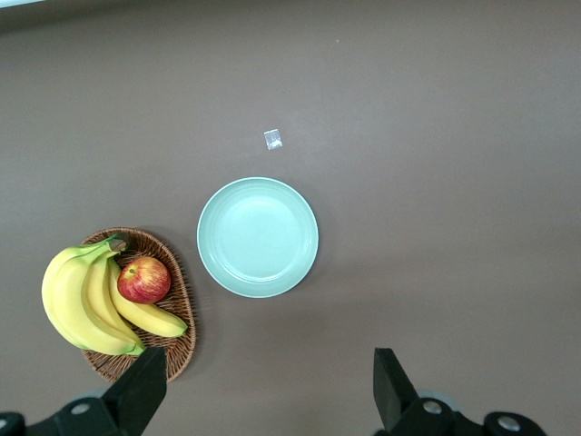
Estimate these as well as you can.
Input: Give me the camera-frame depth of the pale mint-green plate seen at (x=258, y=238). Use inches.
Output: It's roughly 23.3 inches from the lens.
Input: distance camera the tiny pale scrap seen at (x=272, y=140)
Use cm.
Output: 58.1 centimetres or so.
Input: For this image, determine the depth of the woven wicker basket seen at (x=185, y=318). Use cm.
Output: It's roughly 59.4 centimetres from the lens.
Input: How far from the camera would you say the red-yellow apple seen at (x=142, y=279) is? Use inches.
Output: 21.4 inches from the camera.
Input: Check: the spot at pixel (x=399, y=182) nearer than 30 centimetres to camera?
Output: No.
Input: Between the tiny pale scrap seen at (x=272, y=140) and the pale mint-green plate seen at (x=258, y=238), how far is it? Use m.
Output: Roughly 0.164 metres in a straight line.
